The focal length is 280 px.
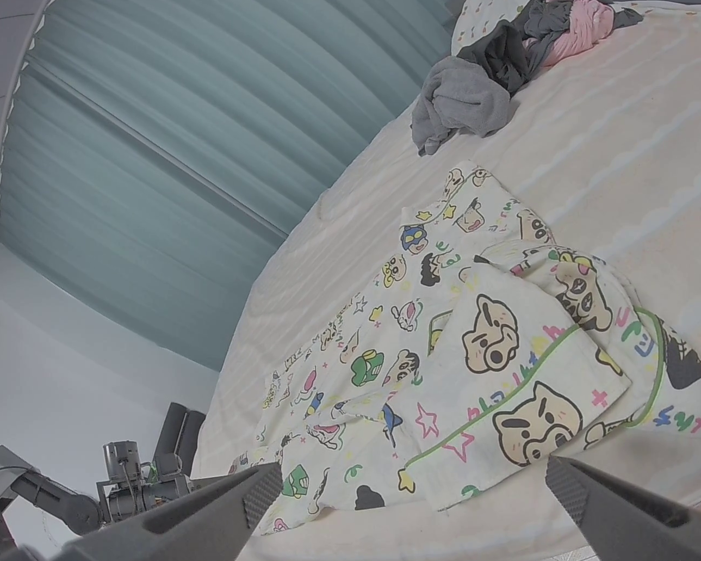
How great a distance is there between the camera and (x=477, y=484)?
0.130 meters

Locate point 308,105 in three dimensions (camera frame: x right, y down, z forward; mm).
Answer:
(-255, -943, 1442)

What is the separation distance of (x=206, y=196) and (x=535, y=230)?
1.886m

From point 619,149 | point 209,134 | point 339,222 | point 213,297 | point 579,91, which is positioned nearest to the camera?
point 619,149

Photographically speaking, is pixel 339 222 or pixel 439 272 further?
pixel 339 222

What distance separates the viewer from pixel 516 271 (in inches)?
5.94

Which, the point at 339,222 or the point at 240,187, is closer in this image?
the point at 339,222

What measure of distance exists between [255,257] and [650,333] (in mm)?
2015

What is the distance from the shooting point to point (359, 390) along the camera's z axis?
0.993 ft

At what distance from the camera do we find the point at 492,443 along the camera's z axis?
0.127m

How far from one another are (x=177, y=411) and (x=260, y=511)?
2.727 m

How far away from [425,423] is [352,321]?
243mm

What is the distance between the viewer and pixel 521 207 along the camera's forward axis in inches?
9.41

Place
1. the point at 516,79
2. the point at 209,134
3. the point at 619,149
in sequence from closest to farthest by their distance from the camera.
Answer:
the point at 619,149
the point at 516,79
the point at 209,134

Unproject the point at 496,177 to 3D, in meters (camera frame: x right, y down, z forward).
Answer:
(0.179, -0.137, 0.320)

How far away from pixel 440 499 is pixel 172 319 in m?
2.582

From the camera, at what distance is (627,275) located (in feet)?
0.436

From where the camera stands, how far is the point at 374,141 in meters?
1.253

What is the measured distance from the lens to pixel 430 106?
20.41 inches

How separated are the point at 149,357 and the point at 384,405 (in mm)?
2783

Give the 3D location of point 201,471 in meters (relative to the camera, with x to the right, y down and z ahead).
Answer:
(-0.511, 0.582, 0.748)

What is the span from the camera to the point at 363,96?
1.413m

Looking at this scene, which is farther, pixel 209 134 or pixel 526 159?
pixel 209 134
